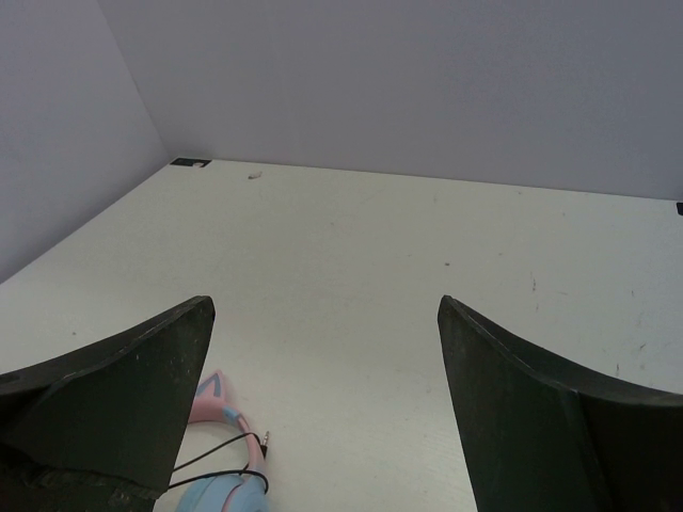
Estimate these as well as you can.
closer to camera (the surface at [215, 46] vs the surface at [632, 419])	surface at [632, 419]
distance from camera to the surface at [57, 81] (inches)	30.2
the surface at [86, 490] vs the surface at [162, 323] closest	surface at [86, 490]
3D distance between the surface at [86, 490] and the surface at [215, 46] (inches)	33.2
distance from camera to the surface at [72, 159] (inches)	32.0
estimated 3D distance, the surface at [57, 81] to the surface at [458, 454] (inches)	35.6
the surface at [72, 159] to the surface at [162, 323] straight line (inches)	34.5
the surface at [458, 454] depth from viewpoint (inches)	14.8
